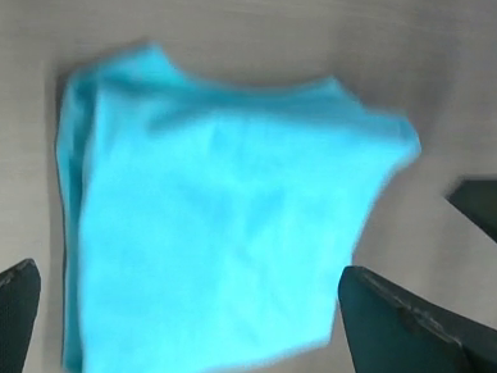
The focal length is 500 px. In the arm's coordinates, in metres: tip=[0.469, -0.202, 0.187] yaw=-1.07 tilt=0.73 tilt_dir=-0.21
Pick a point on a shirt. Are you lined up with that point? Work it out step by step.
Shirt: at (217, 268)
Spot straight below the gripper: (49, 154)
Error right in the image ≈ 0.099 m
Error up in the image ≈ -0.087 m
Image right, in the arm's axes = (cos(yaw), sin(yaw)) = (cos(-1.07), sin(-1.07)) = (0.480, -0.877)
Image up, in the arm's axes = (-sin(yaw), cos(yaw)) = (0.877, 0.480)
Move = error right * image right + error up * image up = 0.099 * (0.480, -0.877) + (-0.087) * (0.877, 0.480) = (-0.029, -0.129) m
New position = tip + move = (0.469, -0.202) + (-0.029, -0.129) = (0.440, -0.331) m
Distance to move = sqrt((-0.029)^2 + (-0.129)^2) = 0.132 m
Lined up (within 0.02 m)? 0.132 >= 0.02, so no
